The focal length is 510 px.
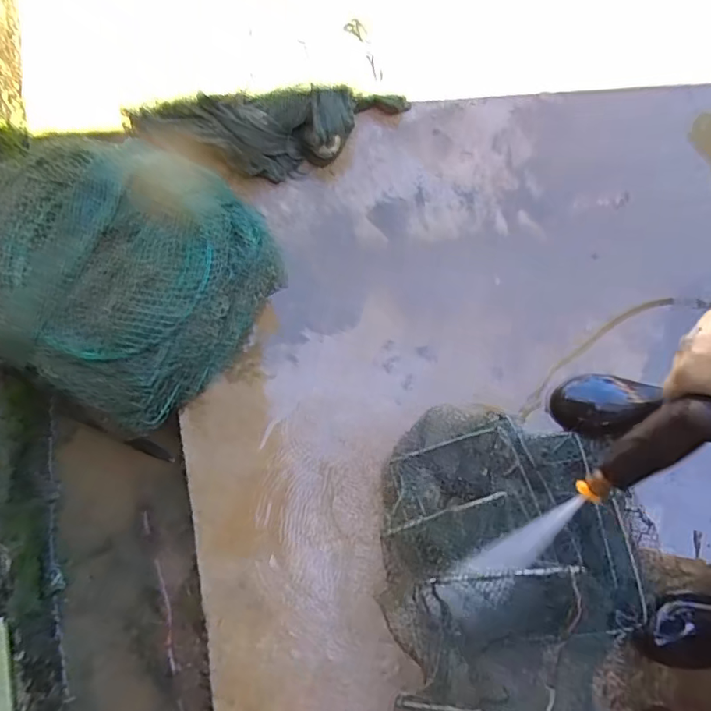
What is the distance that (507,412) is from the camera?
2.980 ft

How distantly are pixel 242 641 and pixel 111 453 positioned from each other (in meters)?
0.440

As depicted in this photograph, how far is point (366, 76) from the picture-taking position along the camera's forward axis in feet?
3.417

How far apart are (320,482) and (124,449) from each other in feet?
1.351

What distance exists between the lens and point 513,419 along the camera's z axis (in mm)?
899

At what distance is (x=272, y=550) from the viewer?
847 millimetres

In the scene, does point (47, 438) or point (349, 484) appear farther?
point (47, 438)

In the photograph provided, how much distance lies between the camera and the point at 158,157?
2.964 ft

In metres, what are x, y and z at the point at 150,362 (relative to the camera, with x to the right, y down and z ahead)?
(-0.331, 0.012, 0.825)

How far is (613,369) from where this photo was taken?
91.3 cm

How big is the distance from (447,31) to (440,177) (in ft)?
0.789

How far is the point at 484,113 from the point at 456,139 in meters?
0.084

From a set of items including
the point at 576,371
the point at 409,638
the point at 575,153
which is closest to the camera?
the point at 409,638

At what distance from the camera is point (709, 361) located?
42.6cm

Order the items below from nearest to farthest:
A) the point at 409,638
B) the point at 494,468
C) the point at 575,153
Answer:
the point at 409,638 → the point at 494,468 → the point at 575,153

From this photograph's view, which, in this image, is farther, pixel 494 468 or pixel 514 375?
pixel 514 375

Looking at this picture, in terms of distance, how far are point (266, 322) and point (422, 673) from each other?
1.980 feet

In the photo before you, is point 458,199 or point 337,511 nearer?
point 337,511

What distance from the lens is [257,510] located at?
861 mm

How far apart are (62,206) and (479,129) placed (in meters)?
0.791

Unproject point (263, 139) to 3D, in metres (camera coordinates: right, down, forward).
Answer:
(-0.169, -0.395, 0.933)

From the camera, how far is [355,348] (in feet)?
2.997

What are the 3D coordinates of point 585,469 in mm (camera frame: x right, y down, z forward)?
(378, 188, 839)
